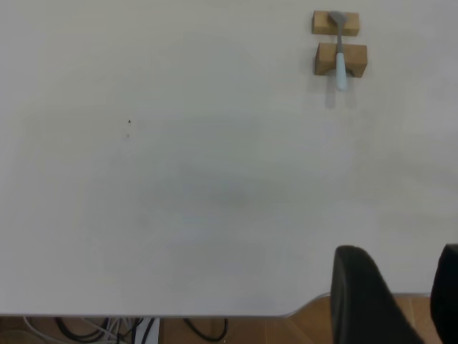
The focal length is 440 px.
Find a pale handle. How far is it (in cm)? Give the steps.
Position in the image: (340, 73)
Edges: (341, 53), (341, 90)
Span in the image = 90 − 53 = 37 px
Physical span ≈ 4.6 cm
Depth = focal length × physical span ÷ span in the image = 440 × 4.6 ÷ 37 = 54.7 cm
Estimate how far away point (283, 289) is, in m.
0.459
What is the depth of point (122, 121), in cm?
54.6
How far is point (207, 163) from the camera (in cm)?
52.1
